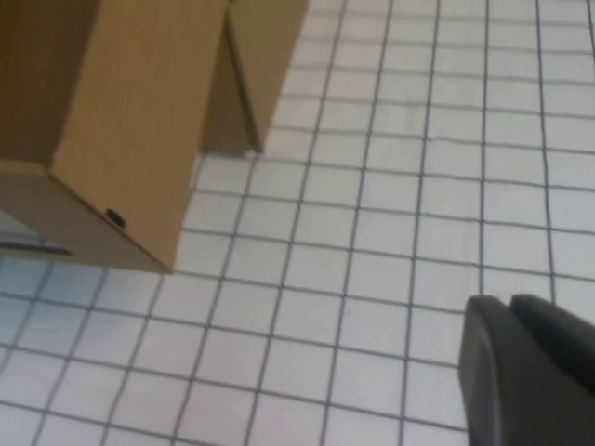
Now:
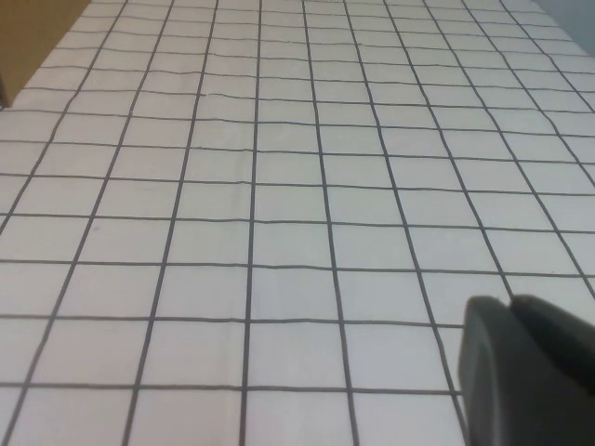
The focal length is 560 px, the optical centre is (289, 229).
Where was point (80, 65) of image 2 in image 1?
[314, 93]
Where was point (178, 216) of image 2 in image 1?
[414, 301]
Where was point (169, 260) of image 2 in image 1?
[410, 354]
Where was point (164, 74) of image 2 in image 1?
[391, 106]
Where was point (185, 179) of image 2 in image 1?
[417, 256]
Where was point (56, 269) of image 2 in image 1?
[322, 353]
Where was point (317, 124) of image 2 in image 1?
[546, 185]
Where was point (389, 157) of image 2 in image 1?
out of view
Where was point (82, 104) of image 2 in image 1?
[322, 152]
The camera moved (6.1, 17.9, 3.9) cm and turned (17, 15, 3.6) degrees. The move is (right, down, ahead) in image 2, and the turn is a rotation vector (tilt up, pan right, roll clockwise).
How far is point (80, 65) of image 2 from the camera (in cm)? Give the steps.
Match in image 1: (314, 93)
Lens distortion: small
With the camera's turn undone = (314, 93) rotated by (-17, -15, -3.6) degrees = (162, 265)
Parallax in y = 265 − 65 = 200 px
Pixels from centre = 265 − 229 = 36 px
Depth = (focal length × move down − pixels from centre × move ahead) ÷ parallax = (560 × 17.9 − 36 × 3.9) ÷ 200 = (10024 − 140.4) ÷ 200 = 9883.6 ÷ 200 = 49.4 cm
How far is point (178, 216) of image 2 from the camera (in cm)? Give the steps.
Match in image 1: (414, 301)
Lens distortion: small
With the camera's turn undone = (414, 301) rotated by (-17, -15, -3.6) degrees = (279, 475)
Parallax in y = 475 − 216 = 259 px
Pixels from centre = 475 − 229 = 246 px
Depth = (focal length × move down − pixels from centre × move ahead) ÷ parallax = (560 × 17.9 − 246 × 3.9) ÷ 259 = (10024 − 959.4) ÷ 259 = 9064.6 ÷ 259 = 35.0 cm
